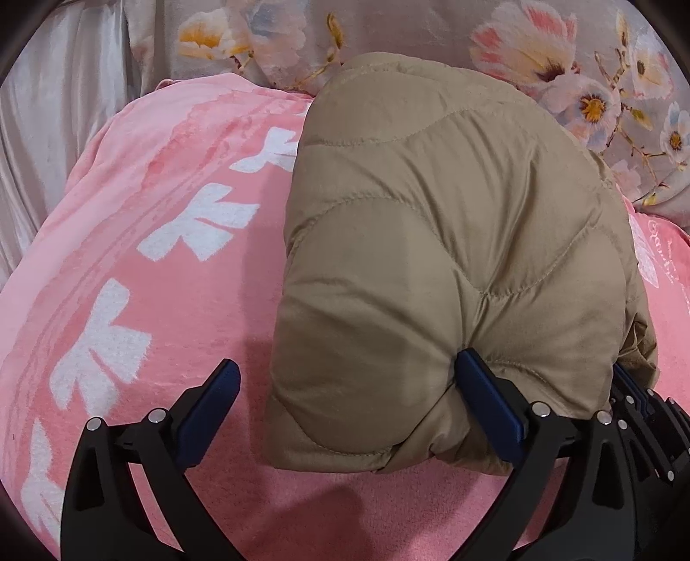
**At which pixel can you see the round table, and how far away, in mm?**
Round table not visible.

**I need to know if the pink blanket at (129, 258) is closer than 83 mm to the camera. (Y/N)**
N.

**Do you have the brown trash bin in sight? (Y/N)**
N.

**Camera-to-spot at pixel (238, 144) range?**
About 311 mm.

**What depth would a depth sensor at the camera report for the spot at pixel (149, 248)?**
About 191 mm.

